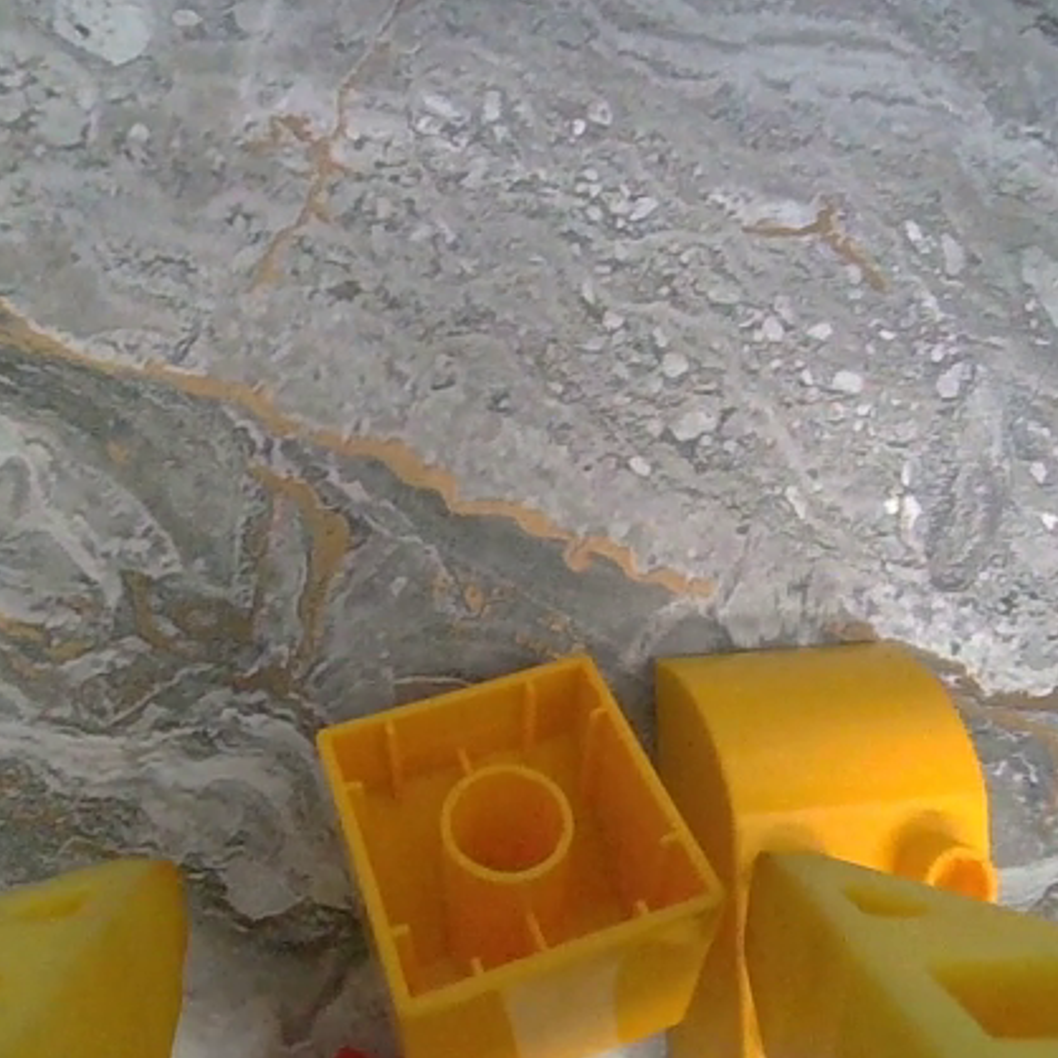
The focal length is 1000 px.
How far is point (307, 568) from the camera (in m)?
0.11
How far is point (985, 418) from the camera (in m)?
0.13
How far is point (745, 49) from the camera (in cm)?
12.6
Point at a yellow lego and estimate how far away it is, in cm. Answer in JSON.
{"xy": [540, 889], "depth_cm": 9.1}
